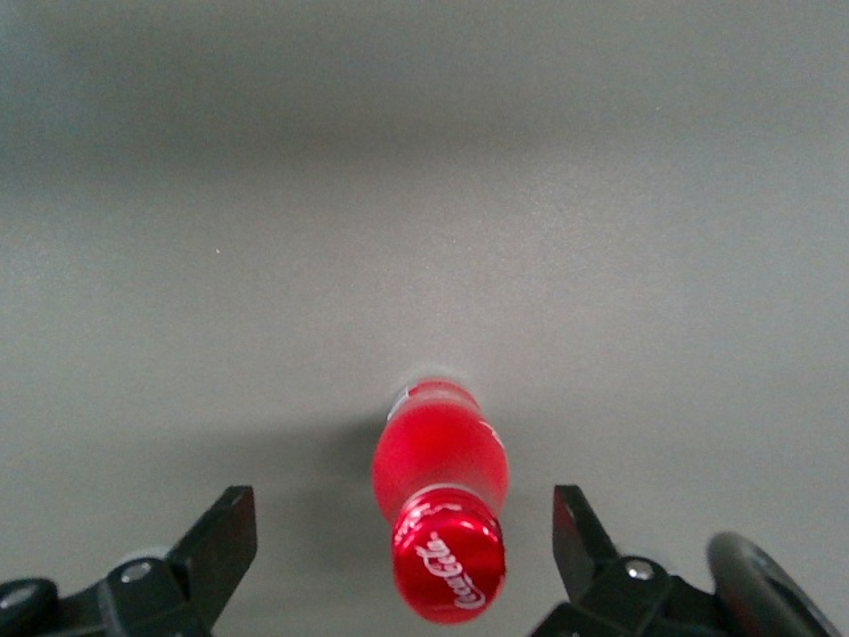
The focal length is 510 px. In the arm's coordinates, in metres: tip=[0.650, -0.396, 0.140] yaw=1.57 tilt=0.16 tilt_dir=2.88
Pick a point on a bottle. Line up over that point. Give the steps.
Bottle: pixel (442, 511)
Where the gripper would land: (398, 494)
Error right in the picture: about 0.011 m
Error up in the picture: about 0.010 m (measured in the arm's xy plane; from this camera angle, the point appears below the landing spot)
Picture right, in the arm's axes = (cos(yaw), sin(yaw)) = (cos(1.57), sin(1.57)) = (0.001, 1.000)
Picture up, in the arm's axes = (-sin(yaw), cos(yaw)) = (-1.000, 0.001)
Move = error right * picture right + error up * picture up = 0.011 * (0.001, 1.000) + 0.010 * (-1.000, 0.001) = (-0.010, 0.011) m
Goal = tip + move = (0.650, -0.396) + (-0.010, 0.011) = (0.640, -0.385) m
Length of the move = sqrt((-0.010)^2 + 0.011^2) = 0.015 m
Lined up to begin with (within 0.02 m)? 0.015 < 0.02, so yes
